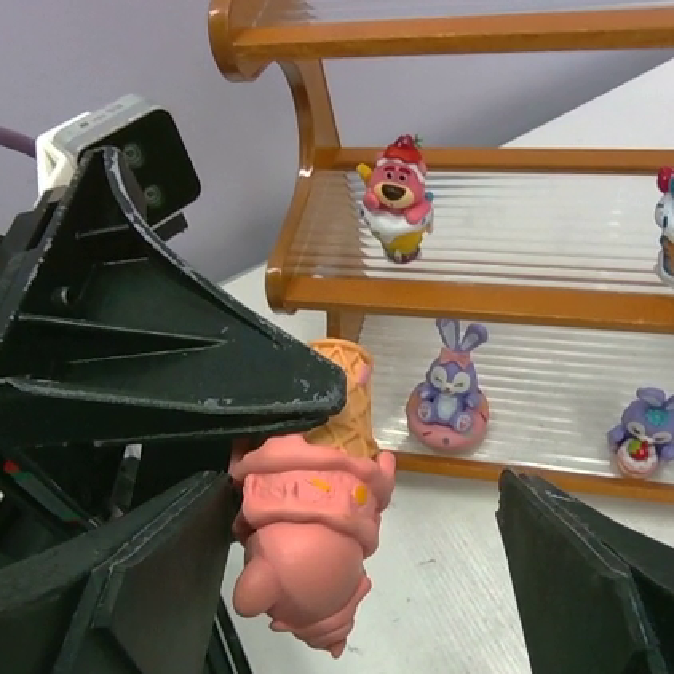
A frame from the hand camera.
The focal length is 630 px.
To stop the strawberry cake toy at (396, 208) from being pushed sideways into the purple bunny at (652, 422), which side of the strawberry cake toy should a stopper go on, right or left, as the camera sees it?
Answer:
right
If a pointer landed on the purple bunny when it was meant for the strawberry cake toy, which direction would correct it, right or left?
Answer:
left
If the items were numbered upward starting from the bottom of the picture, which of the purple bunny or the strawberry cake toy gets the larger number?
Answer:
the strawberry cake toy
